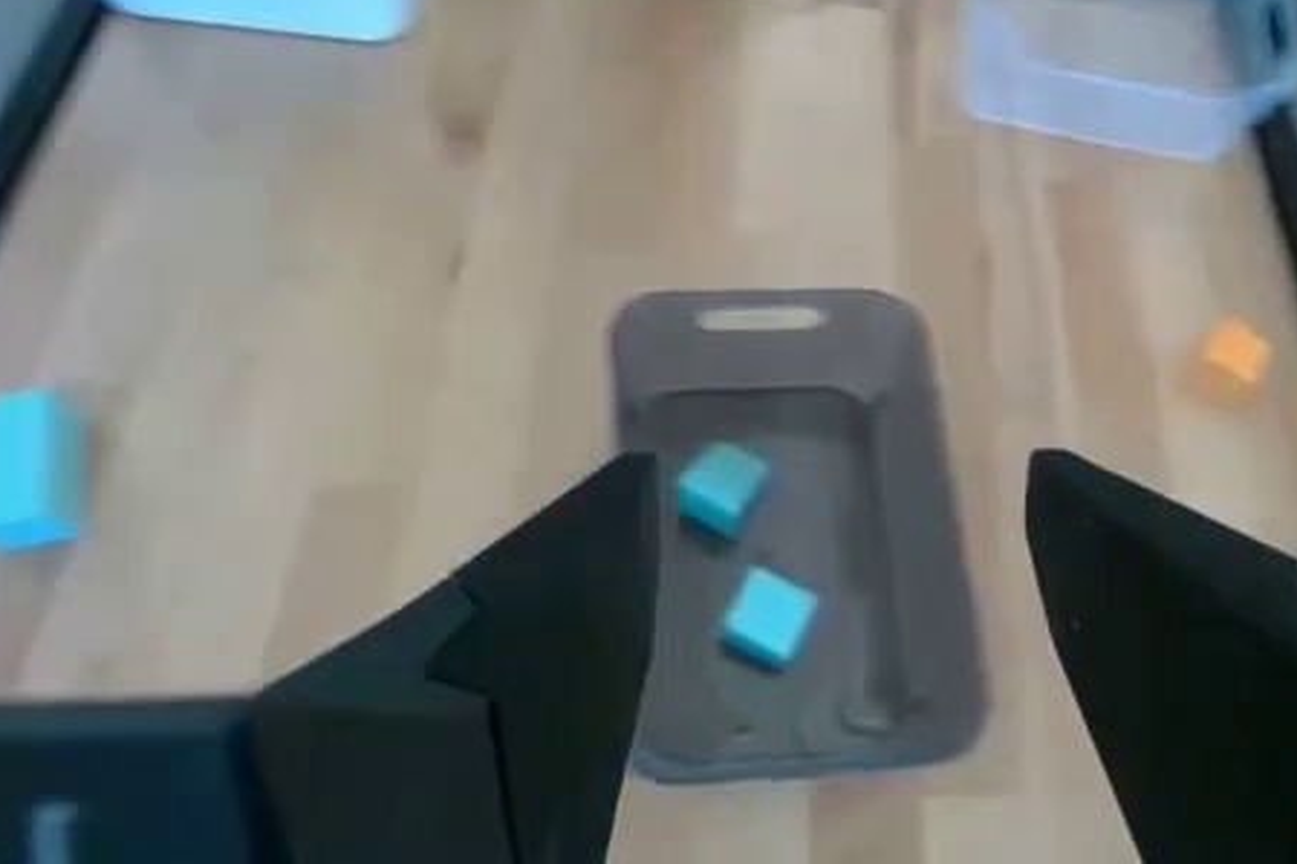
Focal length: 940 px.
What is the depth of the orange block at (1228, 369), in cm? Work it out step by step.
Real span ≈ 4.2 cm
Endpoints: (1215, 397), (1250, 327)
Span in pixels = √((1250 − 1215)² + (397 − 327)²) = 78 px
Depth = focal length × real span ÷ span in pixels = 940 × 4.2 ÷ 78 = 50.6 cm
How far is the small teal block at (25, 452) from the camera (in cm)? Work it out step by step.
Real span ≈ 6.8 cm
Endpoints: (21, 548), (29, 392)
Span in pixels = √((29 − 21)² + (548 − 392)²) = 156 px
Depth = focal length × real span ÷ span in pixels = 940 × 6.8 ÷ 156 = 41.0 cm
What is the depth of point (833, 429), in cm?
48.1
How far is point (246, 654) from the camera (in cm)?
40.2
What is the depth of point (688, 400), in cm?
48.0
